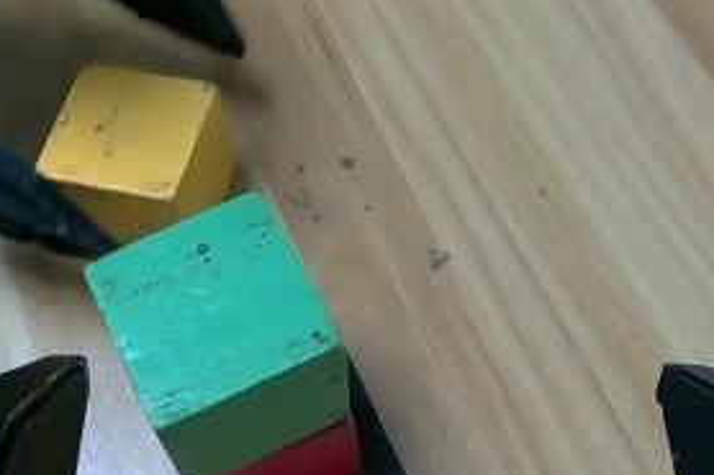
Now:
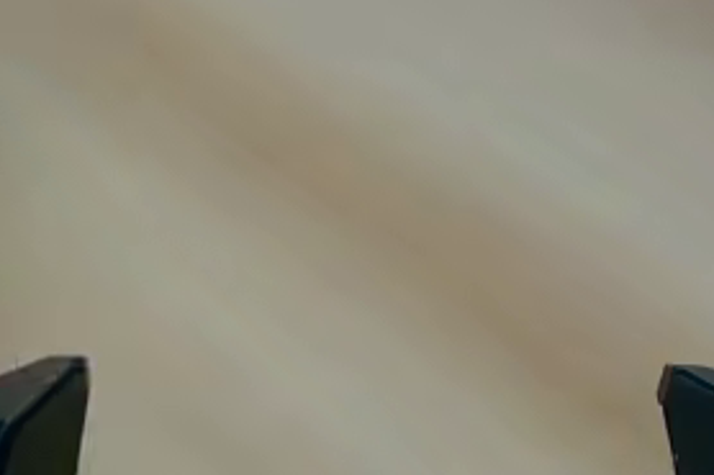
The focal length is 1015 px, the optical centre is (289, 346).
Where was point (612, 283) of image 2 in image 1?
out of view
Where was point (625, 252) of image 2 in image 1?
out of view
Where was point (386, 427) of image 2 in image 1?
out of view
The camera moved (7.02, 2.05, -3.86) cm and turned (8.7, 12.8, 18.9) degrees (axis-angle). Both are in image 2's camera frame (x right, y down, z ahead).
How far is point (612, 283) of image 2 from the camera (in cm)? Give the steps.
Same point in image 1: out of view, so can't triangulate
Depth ≈ 30.7 cm
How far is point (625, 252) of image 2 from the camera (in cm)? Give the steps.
Same point in image 1: out of view, so can't triangulate
Depth ≈ 31.4 cm
